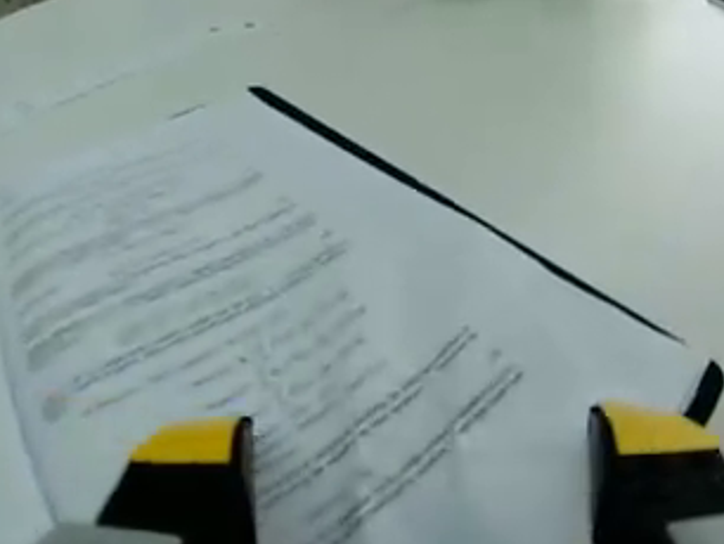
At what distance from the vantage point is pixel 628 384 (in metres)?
0.14

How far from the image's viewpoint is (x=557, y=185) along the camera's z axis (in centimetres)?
23.0

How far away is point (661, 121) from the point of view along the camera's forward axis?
0.28 meters

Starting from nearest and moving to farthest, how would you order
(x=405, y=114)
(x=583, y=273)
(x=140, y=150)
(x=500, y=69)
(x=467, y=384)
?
(x=467, y=384) → (x=583, y=273) → (x=140, y=150) → (x=405, y=114) → (x=500, y=69)

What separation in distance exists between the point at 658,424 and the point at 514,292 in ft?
0.30

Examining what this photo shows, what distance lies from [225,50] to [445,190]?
26.4 cm

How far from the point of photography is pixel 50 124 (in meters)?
0.31

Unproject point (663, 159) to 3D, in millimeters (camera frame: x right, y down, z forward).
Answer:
(174, -60, 245)

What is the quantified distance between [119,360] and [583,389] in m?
0.15

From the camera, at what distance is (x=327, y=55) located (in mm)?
361

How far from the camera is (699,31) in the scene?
1.447 ft

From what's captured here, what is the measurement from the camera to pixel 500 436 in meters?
0.13

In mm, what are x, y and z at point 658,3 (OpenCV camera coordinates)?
(408, -361, 523)

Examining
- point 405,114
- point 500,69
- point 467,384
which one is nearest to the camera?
point 467,384

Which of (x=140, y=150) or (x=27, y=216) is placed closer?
(x=27, y=216)

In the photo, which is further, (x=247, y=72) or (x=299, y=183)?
(x=247, y=72)

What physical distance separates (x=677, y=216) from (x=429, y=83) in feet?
0.61

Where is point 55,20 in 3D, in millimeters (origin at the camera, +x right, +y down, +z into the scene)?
(-460, -334, 553)

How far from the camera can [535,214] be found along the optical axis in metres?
0.22

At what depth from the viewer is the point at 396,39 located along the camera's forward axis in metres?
0.39

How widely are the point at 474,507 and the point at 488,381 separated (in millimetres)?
41

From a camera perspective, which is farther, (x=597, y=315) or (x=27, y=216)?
(x=27, y=216)
